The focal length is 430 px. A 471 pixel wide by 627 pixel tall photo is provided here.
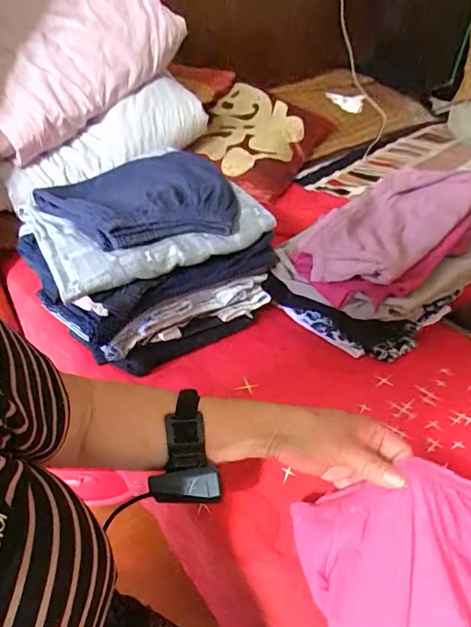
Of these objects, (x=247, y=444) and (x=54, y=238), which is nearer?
(x=247, y=444)

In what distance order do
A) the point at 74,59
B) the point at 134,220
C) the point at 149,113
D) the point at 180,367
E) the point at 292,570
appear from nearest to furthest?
the point at 292,570 < the point at 134,220 < the point at 180,367 < the point at 74,59 < the point at 149,113

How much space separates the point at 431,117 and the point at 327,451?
1.435 meters

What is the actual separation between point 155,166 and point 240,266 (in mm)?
179

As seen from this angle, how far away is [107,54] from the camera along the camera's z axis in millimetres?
917

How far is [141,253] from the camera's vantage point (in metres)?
0.537

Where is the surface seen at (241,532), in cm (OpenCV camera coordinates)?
(0.8, 22.5, 41.0)

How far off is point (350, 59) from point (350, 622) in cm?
161.8

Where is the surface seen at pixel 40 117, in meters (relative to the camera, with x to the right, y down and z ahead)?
(-0.340, -0.322, 0.814)

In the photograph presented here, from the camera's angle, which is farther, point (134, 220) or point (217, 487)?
point (134, 220)

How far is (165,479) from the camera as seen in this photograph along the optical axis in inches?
15.02

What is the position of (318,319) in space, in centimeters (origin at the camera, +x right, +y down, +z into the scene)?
(12.1, 1.9, 69.1)

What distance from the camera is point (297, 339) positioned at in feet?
2.265

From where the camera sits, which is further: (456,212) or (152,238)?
(456,212)

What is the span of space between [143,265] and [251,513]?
313 mm

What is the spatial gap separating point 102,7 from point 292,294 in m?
0.668

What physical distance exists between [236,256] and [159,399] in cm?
27.8

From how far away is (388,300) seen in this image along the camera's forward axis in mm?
589

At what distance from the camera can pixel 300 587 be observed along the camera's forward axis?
35.8 cm

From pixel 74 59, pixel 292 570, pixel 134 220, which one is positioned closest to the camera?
pixel 292 570

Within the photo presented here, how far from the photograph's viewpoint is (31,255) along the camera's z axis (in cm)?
58.5

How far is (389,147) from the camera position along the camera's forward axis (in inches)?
54.46

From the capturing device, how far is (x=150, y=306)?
1.879 feet
